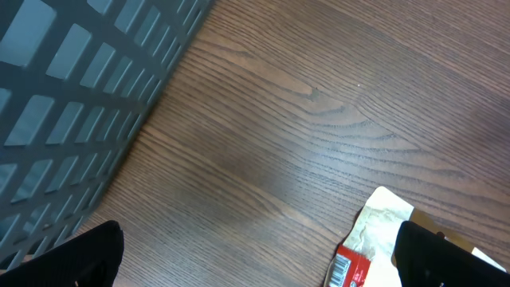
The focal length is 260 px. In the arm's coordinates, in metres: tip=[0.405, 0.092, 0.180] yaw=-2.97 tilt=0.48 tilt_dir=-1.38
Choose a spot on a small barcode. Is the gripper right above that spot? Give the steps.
Small barcode: at (343, 262)
Spot straight below the gripper: (256, 180)
Gap right in the picture ≈ 0.090 m
Gap up in the picture ≈ -0.083 m
Picture right, in the arm's axes = (cos(yaw), sin(yaw)) = (cos(-2.97), sin(-2.97)) = (-0.985, -0.171)
Picture up, in the arm's axes = (-sin(yaw), cos(yaw)) = (0.171, -0.985)
Move = gap right × picture right + gap up × picture up = 0.090 × (-0.985, -0.171) + (-0.083) × (0.171, -0.985) = (-0.103, 0.066) m
New position = tip + move = (0.405, 0.092) + (-0.103, 0.066) = (0.302, 0.158) m
Length of the move = √((-0.103)² + 0.066²) = 0.122 m
Lined up (within 0.02 m)? 0.122 ≥ 0.02, so no
